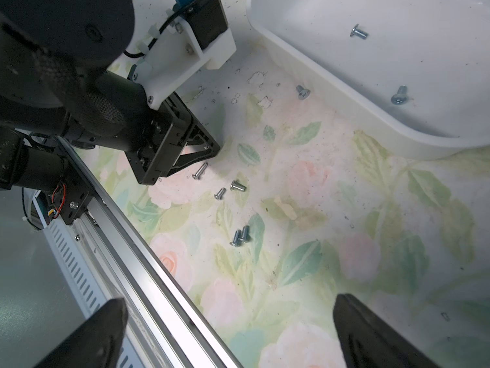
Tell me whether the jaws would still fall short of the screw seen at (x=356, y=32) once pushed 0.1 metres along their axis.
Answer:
Yes
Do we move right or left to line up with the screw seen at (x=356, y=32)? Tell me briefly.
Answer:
Right for the screw seen at (x=356, y=32).
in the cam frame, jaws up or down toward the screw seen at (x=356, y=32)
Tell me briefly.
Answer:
Up from the camera's view.
